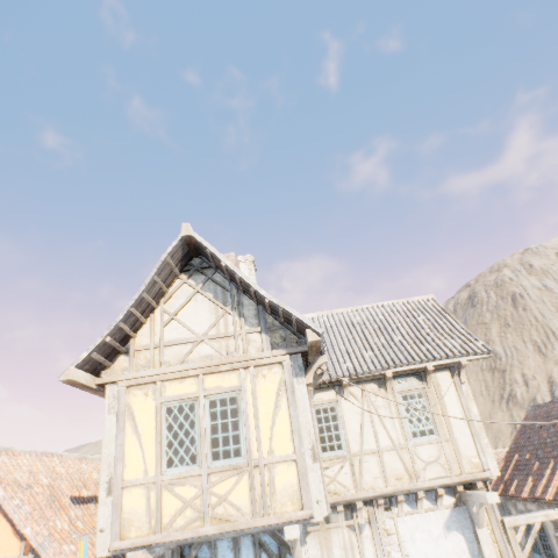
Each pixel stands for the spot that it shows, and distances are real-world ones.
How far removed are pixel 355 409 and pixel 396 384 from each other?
55.5 inches

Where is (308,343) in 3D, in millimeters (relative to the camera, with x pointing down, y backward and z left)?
(1277, -7005, -570)

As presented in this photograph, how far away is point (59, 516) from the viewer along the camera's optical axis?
8418 millimetres

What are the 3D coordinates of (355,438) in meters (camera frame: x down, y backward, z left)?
(4.33, -9.60, -2.04)

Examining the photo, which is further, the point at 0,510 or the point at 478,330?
the point at 478,330

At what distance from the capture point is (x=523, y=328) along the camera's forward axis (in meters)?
64.1

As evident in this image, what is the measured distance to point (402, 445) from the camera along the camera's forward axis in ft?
30.8

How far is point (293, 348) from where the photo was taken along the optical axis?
768 cm

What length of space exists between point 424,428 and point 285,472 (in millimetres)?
4837

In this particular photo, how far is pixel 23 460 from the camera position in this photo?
9.23 m

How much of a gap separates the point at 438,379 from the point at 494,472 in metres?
2.61

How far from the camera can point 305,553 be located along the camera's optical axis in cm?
692

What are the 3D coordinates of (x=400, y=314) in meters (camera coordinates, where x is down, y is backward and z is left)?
(1.32, -12.74, -4.23)

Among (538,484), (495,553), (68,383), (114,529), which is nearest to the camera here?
(114,529)

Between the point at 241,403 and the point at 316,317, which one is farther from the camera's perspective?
the point at 316,317

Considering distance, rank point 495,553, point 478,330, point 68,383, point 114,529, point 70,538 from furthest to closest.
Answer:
point 478,330 > point 495,553 > point 70,538 > point 68,383 > point 114,529

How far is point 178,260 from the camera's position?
28.0 feet

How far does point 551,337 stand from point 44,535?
231 feet

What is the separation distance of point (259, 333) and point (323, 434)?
3859 millimetres

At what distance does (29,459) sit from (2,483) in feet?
5.33

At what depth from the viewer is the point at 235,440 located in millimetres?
6977

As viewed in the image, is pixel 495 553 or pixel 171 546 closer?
pixel 171 546

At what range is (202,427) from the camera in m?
7.10
